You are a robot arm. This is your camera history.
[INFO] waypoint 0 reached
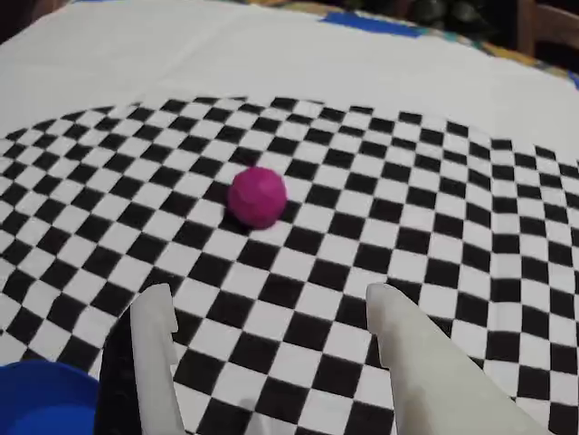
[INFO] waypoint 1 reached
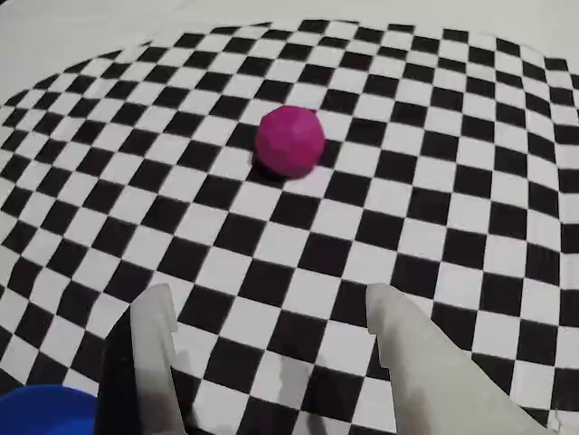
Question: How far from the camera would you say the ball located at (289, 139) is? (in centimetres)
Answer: 22.3 centimetres

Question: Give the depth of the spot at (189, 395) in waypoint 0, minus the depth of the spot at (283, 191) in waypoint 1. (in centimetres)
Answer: -3.9 centimetres

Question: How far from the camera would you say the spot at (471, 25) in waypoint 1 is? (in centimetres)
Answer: 33.7 centimetres

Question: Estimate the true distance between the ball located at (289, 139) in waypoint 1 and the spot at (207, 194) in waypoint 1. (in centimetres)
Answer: 5.0 centimetres

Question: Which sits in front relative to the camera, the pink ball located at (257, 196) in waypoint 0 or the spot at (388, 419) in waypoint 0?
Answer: the spot at (388, 419) in waypoint 0

